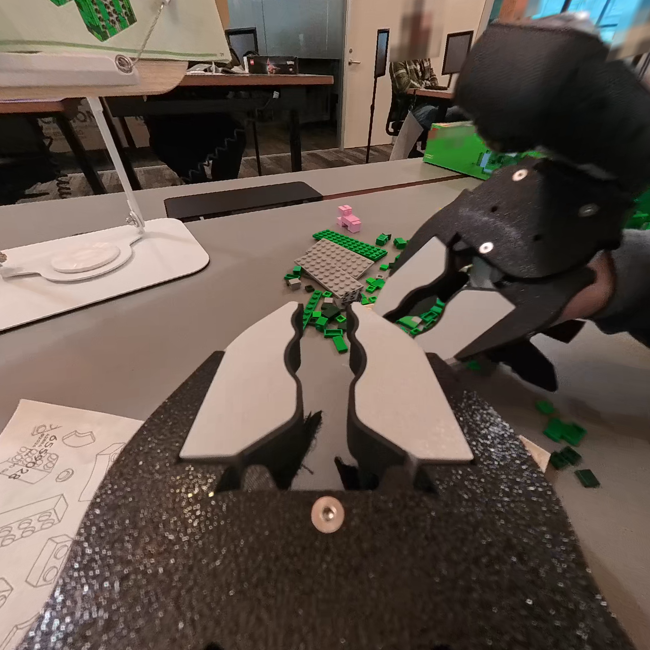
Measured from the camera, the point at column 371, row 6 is 121.3 in away.
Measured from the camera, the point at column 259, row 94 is 54.0 in away.
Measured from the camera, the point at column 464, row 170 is 23.3 in away.
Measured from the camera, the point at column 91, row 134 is 111.9 in away.
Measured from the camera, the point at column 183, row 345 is 8.8 in away.
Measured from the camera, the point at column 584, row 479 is 6.0 in away.
